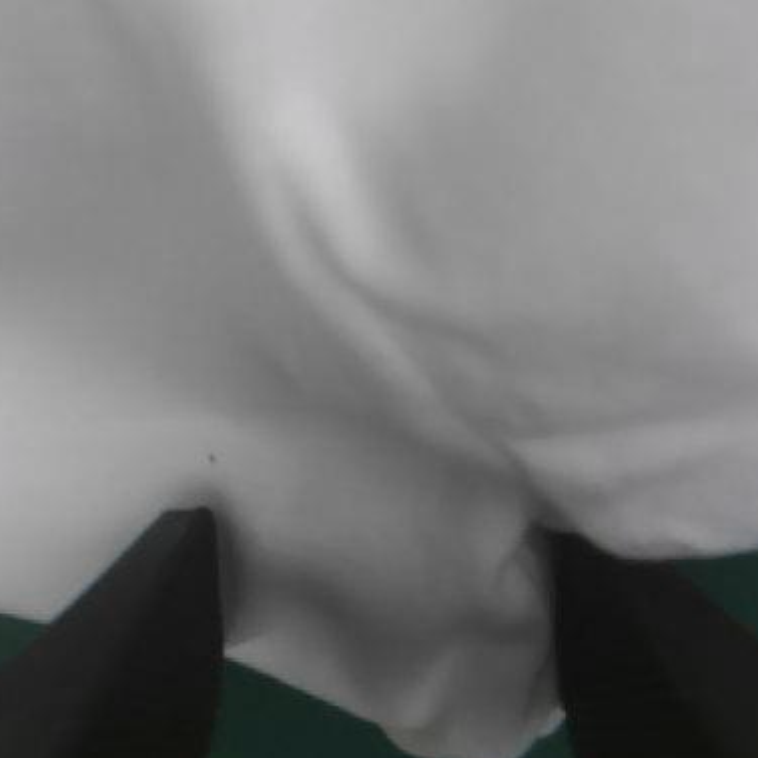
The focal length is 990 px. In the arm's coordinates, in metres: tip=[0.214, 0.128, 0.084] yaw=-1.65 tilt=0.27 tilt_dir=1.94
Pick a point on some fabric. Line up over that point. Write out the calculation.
Fabric: at (386, 225)
Where the gripper would land: (387, 562)
Gap right in the picture ≈ -0.002 m
Gap up in the picture ≈ 0.044 m
Picture right, in the arm's axes = (cos(yaw), sin(yaw)) = (cos(-1.65), sin(-1.65)) = (-0.079, -0.997)
Picture up, in the arm's axes = (-sin(yaw), cos(yaw)) = (0.997, -0.079)
Move = gap right × picture right + gap up × picture up = -0.002 × (-0.079, -0.997) + 0.044 × (0.997, -0.079) = (0.044, -0.001) m
New position = tip + move = (0.214, 0.128) + (0.044, -0.001) = (0.258, 0.127) m
Length of the move = √(0.044² + (-0.001)²) = 0.044 m
Lined up before the move (within 0.02 m)? 0.044 ≥ 0.02, so no
